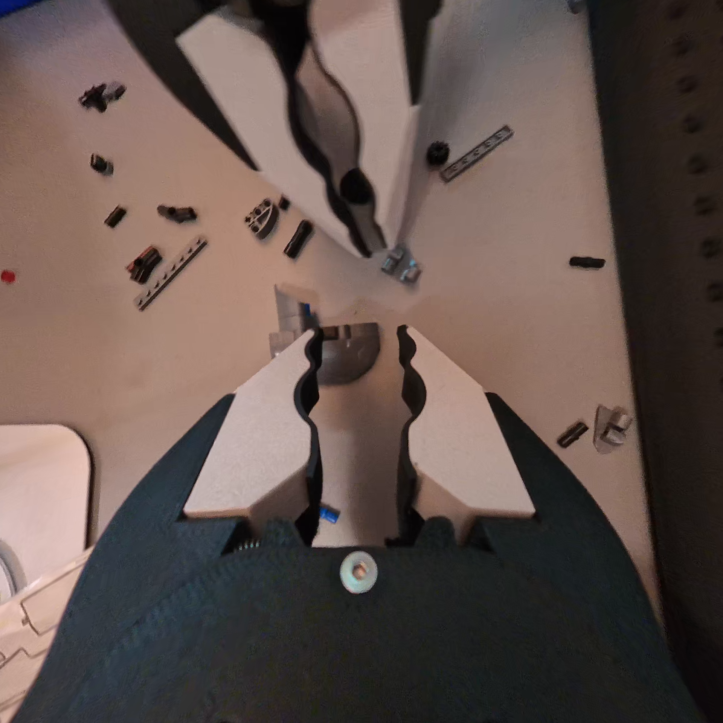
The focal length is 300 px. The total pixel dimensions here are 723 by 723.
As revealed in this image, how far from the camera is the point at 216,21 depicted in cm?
8.9

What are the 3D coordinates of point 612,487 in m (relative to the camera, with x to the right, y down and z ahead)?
(0.132, 0.066, 0.159)

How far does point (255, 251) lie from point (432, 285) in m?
0.117

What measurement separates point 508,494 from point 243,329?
6.94 inches

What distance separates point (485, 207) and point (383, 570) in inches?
7.77

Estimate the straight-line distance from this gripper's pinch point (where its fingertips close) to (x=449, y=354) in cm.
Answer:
5.8

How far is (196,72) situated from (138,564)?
13.7cm

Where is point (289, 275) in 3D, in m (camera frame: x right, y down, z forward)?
(-0.047, -0.055, 0.195)

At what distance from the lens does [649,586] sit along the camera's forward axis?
5.98 inches

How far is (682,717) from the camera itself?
3.9 centimetres

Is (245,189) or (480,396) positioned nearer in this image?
(480,396)

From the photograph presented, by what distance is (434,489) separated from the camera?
2.62 inches

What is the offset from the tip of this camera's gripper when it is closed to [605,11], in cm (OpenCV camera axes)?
(14.1, -18.6, 2.3)

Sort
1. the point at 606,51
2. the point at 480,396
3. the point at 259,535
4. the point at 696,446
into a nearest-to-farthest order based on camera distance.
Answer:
the point at 259,535 → the point at 480,396 → the point at 696,446 → the point at 606,51

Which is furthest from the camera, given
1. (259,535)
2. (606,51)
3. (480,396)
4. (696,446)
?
(606,51)

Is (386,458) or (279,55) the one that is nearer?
(279,55)

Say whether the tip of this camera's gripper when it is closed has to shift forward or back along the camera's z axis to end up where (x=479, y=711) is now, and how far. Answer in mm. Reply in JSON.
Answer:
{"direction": "back", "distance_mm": 115}

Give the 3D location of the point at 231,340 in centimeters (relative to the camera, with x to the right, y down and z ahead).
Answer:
(-8.4, -1.3, 19.6)

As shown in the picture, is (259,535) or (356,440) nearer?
(259,535)

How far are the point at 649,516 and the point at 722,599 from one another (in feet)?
0.116

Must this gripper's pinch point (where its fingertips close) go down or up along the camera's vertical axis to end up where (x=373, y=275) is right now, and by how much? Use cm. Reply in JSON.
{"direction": "up", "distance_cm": 3.8}

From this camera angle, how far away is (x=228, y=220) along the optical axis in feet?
0.671

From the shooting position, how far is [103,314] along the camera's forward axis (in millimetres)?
210

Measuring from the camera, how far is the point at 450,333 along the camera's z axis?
17.8 centimetres

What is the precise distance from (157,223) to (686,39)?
0.322 meters

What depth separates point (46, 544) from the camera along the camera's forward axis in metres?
0.194

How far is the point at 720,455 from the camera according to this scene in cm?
13.7
